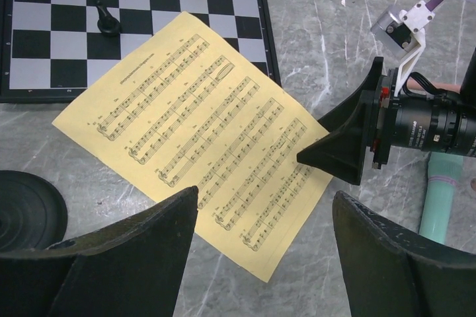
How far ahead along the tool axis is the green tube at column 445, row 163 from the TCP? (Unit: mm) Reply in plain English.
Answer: The fingertips would draw even with the green tube at column 445, row 163 after a forward move of 179 mm.
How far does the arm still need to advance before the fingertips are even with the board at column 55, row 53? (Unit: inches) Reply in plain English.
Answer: To be level with the board at column 55, row 53, the gripper must still advance 8.3 in.
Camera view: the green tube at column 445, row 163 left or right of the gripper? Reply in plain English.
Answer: For alignment with the green tube at column 445, row 163, the direction of travel is right.
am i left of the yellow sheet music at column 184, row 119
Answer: no
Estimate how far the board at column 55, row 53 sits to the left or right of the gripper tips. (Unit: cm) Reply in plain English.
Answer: The sideways correction needed to align the end effector with the board at column 55, row 53 is 24.4 cm to the left.
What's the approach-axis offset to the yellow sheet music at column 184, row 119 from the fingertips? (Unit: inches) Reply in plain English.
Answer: Only counting the approach direction, the yellow sheet music at column 184, row 119 is forward of the fingertip plane by 6.9 in.
